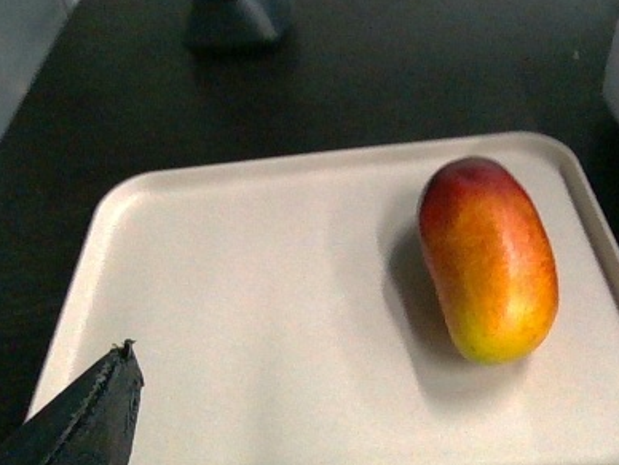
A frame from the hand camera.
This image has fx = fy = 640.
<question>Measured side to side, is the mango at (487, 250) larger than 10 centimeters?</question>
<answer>No.</answer>
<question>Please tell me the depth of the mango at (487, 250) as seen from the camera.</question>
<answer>29.3 centimeters.</answer>
